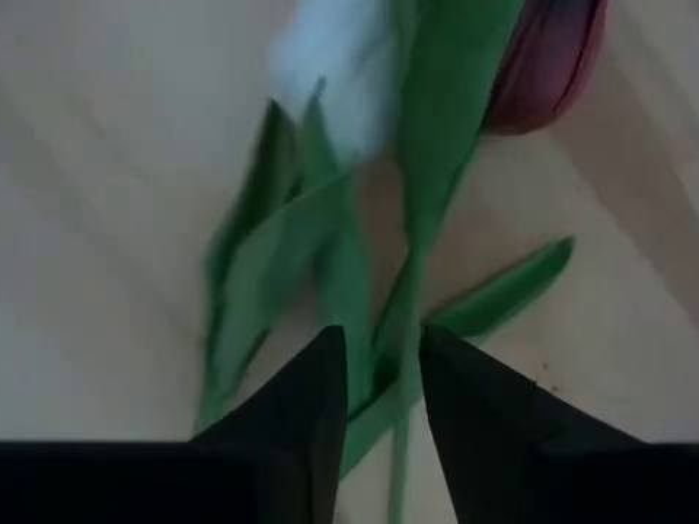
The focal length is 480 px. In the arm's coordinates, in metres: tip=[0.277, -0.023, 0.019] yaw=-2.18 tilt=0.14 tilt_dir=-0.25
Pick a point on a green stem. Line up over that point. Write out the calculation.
Green stem: at (409, 315)
Spot straight below the gripper: (386, 312)
Offset right in the picture ≈ 0.007 m
Offset up in the picture ≈ -0.001 m
Picture right, in the arm's axes = (cos(yaw), sin(yaw)) = (cos(-2.18), sin(-2.18)) = (-0.572, -0.820)
Picture up, in the arm's axes = (-sin(yaw), cos(yaw)) = (0.820, -0.572)
Move = offset right · picture right + offset up · picture up = 0.007 · (-0.572, -0.820) + (-0.001) · (0.820, -0.572) = (-0.005, -0.005) m
New position = tip + move = (0.277, -0.023) + (-0.005, -0.005) = (0.272, -0.028) m
Distance to move = √((-0.005)² + (-0.005)²) = 0.007 m
Lined up before moving (within 0.02 m)? 0.007 < 0.02, so yes
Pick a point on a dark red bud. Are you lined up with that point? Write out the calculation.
Dark red bud: at (546, 58)
Spot straight below the gripper: (386, 312)
Offset right in the picture ≈ 0.033 m
Offset up in the picture ≈ 0.062 m
Picture right, in the arm's axes = (cos(yaw), sin(yaw)) = (cos(-2.18), sin(-2.18)) = (-0.572, -0.820)
Picture up, in the arm's axes = (-sin(yaw), cos(yaw)) = (0.820, -0.572)
Move = offset right · picture right + offset up · picture up = 0.033 · (-0.572, -0.820) + 0.062 · (0.820, -0.572) = (0.032, -0.063) m
New position = tip + move = (0.277, -0.023) + (0.032, -0.063) = (0.309, -0.086) m
Distance to move = √(0.032² + (-0.063)²) = 0.071 m
Lined up (within 0.02 m)? 0.071 ≥ 0.02, so no
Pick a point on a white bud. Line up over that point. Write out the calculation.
White bud: at (332, 66)
Spot straight below the gripper: (386, 312)
Offset right in the picture ≈ -0.013 m
Offset up in the picture ≈ 0.060 m
Picture right, in the arm's axes = (cos(yaw), sin(yaw)) = (cos(-2.18), sin(-2.18)) = (-0.572, -0.820)
Picture up, in the arm's axes = (-sin(yaw), cos(yaw)) = (0.820, -0.572)
Move = offset right · picture right + offset up · picture up = -0.013 · (-0.572, -0.820) + 0.060 · (0.820, -0.572) = (0.057, -0.024) m
New position = tip + move = (0.277, -0.023) + (0.057, -0.024) = (0.334, -0.047) m
Distance to move = √(0.057² + (-0.024)²) = 0.062 m
Lined up before moving (within 0.02 m)? 0.062 ≥ 0.02, so no
